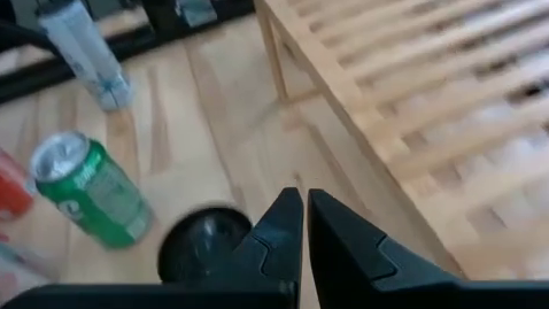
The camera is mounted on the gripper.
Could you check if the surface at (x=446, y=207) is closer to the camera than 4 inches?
No
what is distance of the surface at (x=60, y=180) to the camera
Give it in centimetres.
30.6
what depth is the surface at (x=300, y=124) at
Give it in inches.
18.0
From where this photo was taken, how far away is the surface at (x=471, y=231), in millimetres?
165
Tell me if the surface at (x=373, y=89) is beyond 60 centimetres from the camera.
No
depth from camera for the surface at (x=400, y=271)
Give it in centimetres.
6.1
